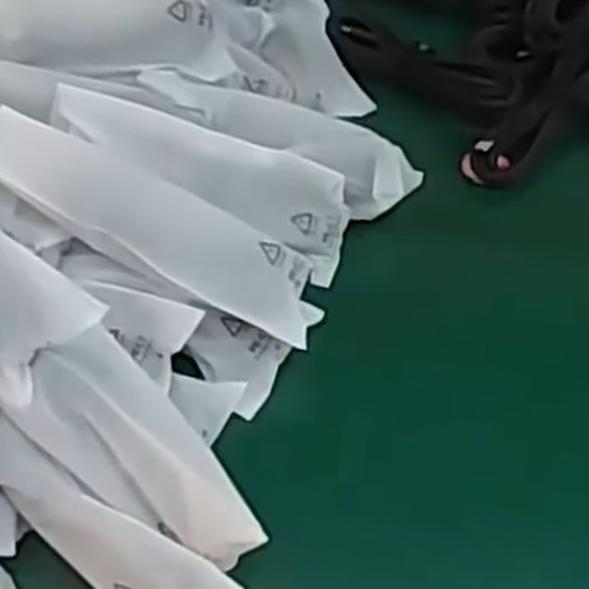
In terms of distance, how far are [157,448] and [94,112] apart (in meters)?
0.162

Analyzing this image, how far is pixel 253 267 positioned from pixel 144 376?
0.221 ft

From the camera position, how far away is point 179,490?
38.6cm

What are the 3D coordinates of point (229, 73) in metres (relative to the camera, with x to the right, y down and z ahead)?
(-0.034, -0.113, 0.518)

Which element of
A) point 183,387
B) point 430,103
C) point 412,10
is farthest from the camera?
point 412,10

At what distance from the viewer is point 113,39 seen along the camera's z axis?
484 millimetres

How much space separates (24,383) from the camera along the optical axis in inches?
15.47

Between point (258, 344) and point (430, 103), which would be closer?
point (258, 344)

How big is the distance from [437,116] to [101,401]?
25.5cm

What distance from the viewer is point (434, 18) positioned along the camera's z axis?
0.618 m

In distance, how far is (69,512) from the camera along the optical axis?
39.2 cm

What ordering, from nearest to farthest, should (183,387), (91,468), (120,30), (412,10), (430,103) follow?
(91,468), (183,387), (120,30), (430,103), (412,10)

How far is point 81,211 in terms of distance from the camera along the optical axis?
1.362 feet

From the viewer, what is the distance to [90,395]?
1.288 ft

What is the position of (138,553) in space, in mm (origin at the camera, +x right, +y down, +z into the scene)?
(-61, 102, 386)

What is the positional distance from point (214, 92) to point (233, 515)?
0.221 m

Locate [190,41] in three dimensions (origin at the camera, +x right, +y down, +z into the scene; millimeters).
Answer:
(-52, -126, 503)

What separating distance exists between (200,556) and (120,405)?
0.067m

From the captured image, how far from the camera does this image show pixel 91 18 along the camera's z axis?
0.475m

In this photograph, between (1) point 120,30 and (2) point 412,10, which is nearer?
(1) point 120,30

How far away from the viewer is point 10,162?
407 mm

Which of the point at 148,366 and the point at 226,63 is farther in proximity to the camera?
the point at 226,63
